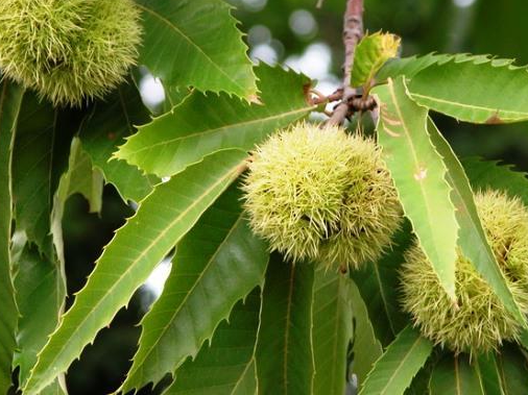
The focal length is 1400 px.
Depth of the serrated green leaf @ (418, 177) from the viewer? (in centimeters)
50.8 centimeters, roughly.
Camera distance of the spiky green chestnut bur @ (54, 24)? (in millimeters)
The depth is 560 millimeters.
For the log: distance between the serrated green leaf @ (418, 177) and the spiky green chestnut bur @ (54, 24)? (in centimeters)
It comes to 16.1 centimeters.
